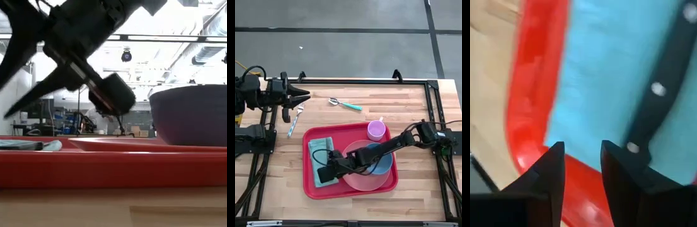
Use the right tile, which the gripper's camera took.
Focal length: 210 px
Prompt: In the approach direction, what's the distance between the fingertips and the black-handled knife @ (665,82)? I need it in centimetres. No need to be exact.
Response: 2 cm.

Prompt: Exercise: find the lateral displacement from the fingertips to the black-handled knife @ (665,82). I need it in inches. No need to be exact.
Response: 2 in right.

